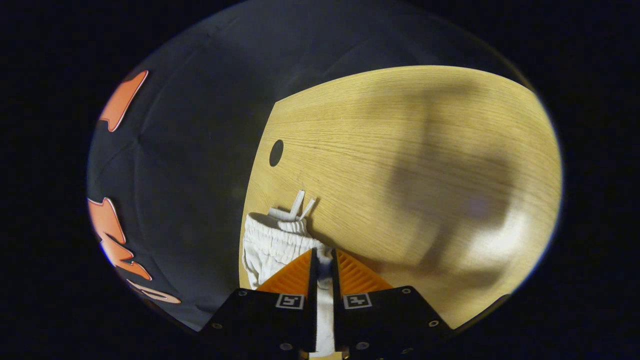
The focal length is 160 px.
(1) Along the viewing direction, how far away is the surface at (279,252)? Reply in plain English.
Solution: From the lens, the surface at (279,252) is about 159 millimeters away.
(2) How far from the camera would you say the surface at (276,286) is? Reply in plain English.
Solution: Along the camera's viewing axis, the surface at (276,286) is 78 millimeters out.
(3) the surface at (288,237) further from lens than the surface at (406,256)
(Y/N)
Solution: Y
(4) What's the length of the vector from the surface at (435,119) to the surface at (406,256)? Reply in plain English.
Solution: Going straight from the surface at (435,119) to the surface at (406,256) covers 123 millimeters.
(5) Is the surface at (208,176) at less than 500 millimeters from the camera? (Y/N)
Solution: Y
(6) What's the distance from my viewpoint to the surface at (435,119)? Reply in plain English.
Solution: The camera sees the surface at (435,119) at a depth of 93 millimeters.
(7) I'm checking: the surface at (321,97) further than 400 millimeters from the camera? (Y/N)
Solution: N
